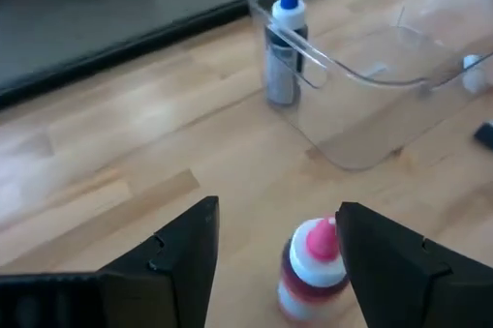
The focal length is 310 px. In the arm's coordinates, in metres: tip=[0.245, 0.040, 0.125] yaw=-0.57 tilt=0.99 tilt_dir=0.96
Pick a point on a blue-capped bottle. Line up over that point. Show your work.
Blue-capped bottle: pixel (284, 38)
Spot straight below the gripper: (256, 298)
Error right in the picture ≈ 0.014 m
Error up in the picture ≈ 0.156 m
Picture right, in the arm's axes = (cos(yaw), sin(yaw)) = (cos(-0.57), sin(-0.57)) = (0.842, -0.540)
Picture up, in the arm's axes = (-sin(yaw), cos(yaw)) = (0.540, 0.842)
Move = error right * picture right + error up * picture up = 0.014 * (0.842, -0.540) + 0.156 * (0.540, 0.842) = (0.096, 0.124) m
New position = tip + move = (0.245, 0.040) + (0.096, 0.124) = (0.341, 0.164) m
Length of the move = sqrt(0.096^2 + 0.124^2) = 0.157 m
Already lined up (within 0.02 m)? 0.157 >= 0.02, so no
